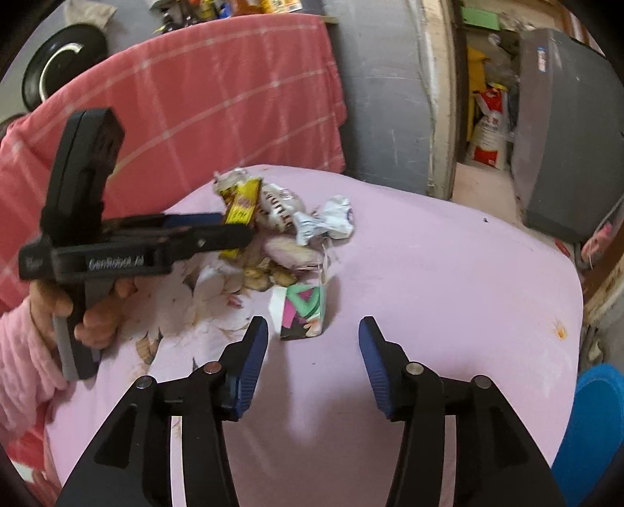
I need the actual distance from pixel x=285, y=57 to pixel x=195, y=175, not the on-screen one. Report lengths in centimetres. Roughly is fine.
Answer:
Approximately 27 centimeters.
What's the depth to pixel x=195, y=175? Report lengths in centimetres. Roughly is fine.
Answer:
That's 32 centimeters.
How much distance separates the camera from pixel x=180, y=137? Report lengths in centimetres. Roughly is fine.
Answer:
I'd estimate 26 centimeters.
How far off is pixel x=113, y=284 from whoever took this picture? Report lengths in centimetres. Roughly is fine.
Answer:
The depth is 13 centimeters.
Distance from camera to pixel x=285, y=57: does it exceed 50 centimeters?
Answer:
No.
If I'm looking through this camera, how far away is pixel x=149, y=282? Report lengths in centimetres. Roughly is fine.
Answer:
Pixel x=149, y=282 sits about 19 centimeters away.
